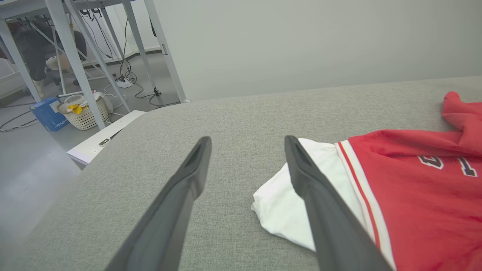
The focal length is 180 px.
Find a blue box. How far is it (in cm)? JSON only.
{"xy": [52, 119], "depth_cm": 109.0}
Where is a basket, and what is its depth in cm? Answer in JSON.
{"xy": [83, 121], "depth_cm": 102.2}
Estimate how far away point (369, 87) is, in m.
0.365
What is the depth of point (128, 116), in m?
0.803
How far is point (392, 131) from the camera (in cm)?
20.5
